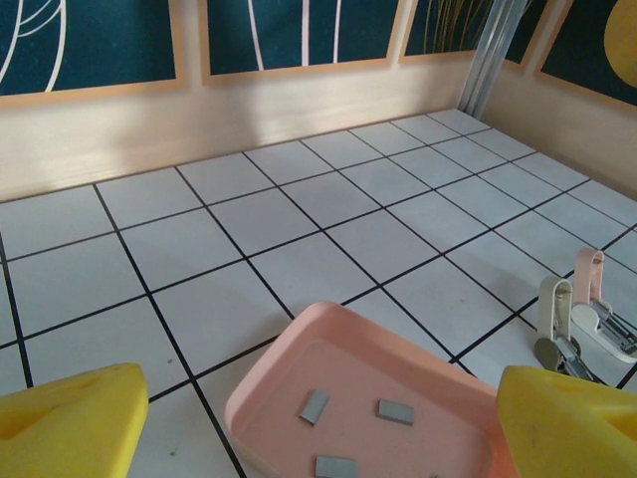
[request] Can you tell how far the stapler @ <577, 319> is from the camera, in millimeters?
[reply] 396 mm
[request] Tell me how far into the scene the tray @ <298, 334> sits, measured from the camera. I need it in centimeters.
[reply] 31.5 cm
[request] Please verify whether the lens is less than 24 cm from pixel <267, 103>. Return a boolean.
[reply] false
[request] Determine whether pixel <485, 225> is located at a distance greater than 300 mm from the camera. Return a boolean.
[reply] true
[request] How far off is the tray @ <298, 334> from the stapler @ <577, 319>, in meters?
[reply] 0.291 m
